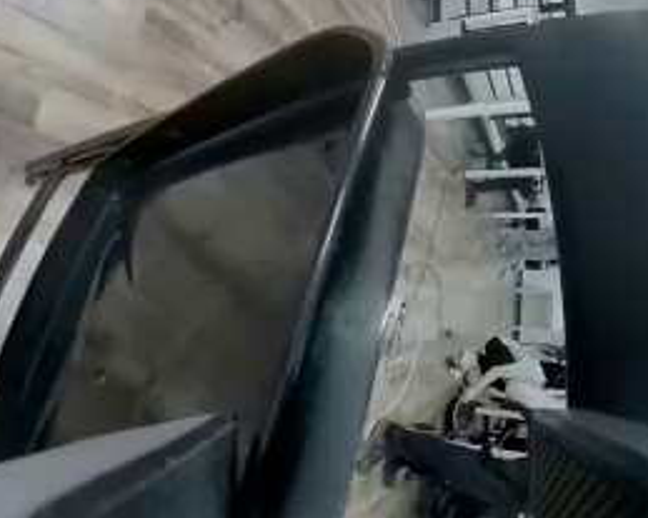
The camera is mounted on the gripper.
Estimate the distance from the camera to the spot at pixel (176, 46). Approx. 2.7 ft.
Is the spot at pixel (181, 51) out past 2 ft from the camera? Yes.
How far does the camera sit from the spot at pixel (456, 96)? Approx. 9.4 ft.
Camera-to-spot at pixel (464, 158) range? Approx. 10.2 ft.
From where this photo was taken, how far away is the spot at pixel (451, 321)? Approx. 9.4 ft.
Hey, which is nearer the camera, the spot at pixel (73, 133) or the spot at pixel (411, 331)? The spot at pixel (73, 133).
